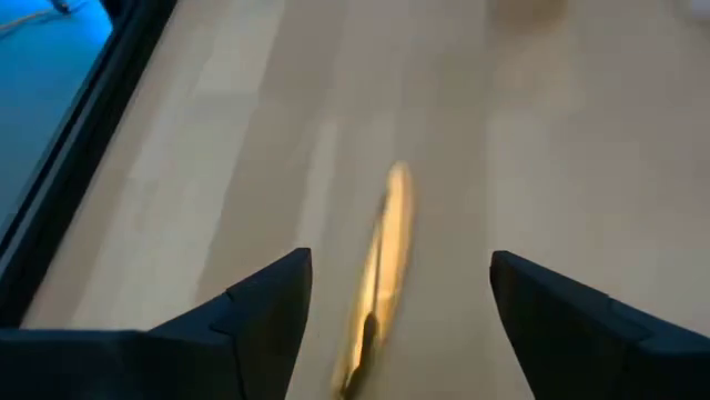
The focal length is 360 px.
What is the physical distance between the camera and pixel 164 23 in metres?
0.285

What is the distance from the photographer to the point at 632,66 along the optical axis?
7.64 inches

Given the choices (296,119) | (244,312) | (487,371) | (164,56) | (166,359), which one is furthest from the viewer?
(164,56)

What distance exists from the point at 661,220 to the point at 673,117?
0.192 feet

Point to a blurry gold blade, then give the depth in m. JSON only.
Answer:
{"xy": [377, 277], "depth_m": 0.171}

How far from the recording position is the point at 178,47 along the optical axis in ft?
0.890

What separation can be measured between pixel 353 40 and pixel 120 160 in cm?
17.3

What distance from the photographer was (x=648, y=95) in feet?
0.607

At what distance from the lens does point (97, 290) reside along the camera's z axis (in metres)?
0.195

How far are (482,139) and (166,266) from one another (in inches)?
7.22

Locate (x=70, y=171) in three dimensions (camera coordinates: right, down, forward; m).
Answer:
(-0.180, -0.020, 0.222)

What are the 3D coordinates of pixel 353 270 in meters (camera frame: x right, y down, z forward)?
(-0.003, 0.033, 0.175)

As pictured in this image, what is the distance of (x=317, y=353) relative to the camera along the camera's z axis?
16.2cm

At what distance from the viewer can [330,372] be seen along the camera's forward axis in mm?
157

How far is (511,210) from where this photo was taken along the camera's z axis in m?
0.173

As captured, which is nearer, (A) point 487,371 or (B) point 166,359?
(B) point 166,359

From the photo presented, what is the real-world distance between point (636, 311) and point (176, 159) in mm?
234

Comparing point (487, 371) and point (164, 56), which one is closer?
point (487, 371)
